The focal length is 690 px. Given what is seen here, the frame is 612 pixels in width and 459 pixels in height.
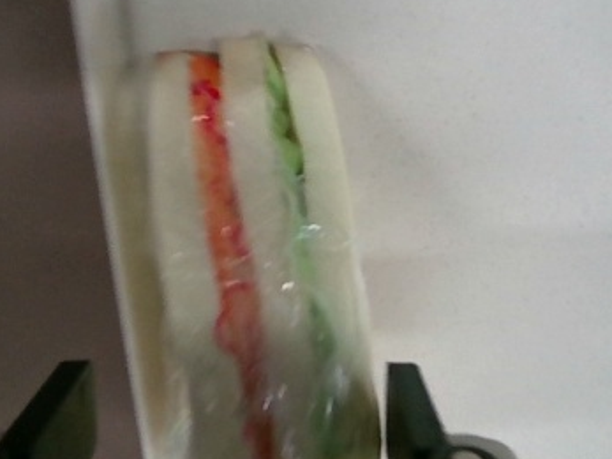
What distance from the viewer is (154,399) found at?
236mm

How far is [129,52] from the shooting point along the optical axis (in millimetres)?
193

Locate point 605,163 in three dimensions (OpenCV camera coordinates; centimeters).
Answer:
(9.2, -2.0, 20.9)

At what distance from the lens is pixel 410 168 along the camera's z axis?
21.0cm

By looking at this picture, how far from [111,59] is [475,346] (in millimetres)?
150

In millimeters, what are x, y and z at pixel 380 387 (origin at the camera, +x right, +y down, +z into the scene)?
(25, 52, 236)

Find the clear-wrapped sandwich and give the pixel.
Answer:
(247, 316)

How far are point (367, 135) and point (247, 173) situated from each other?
0.178ft

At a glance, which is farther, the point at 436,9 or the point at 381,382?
the point at 381,382

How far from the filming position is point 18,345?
0.240 meters

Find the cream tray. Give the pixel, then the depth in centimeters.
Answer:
[570, 87], 19.9 centimeters

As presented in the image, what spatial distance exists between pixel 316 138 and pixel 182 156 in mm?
34

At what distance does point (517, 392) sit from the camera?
0.245 metres

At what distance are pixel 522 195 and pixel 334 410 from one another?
100mm

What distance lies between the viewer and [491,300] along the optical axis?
229 millimetres

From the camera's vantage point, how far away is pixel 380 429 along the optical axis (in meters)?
0.160

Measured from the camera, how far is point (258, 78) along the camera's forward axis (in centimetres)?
17.9

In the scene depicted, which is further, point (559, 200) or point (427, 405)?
point (559, 200)

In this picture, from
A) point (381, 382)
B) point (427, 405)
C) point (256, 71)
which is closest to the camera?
point (427, 405)
